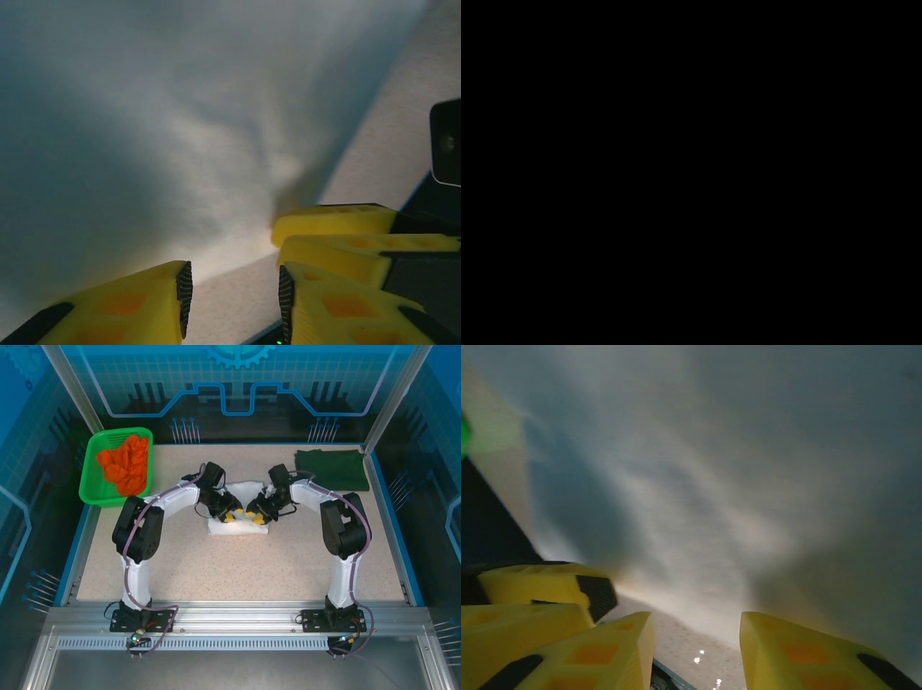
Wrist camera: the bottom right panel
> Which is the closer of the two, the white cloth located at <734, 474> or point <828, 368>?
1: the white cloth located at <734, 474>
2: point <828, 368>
2
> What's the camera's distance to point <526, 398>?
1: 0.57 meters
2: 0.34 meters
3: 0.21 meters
3
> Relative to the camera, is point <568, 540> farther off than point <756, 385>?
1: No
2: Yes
2
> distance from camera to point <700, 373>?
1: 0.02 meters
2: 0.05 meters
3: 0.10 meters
3
